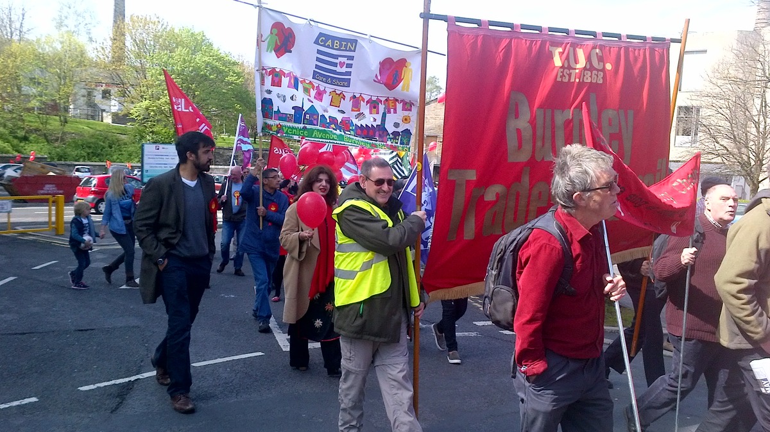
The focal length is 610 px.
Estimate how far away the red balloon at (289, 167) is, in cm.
793.8
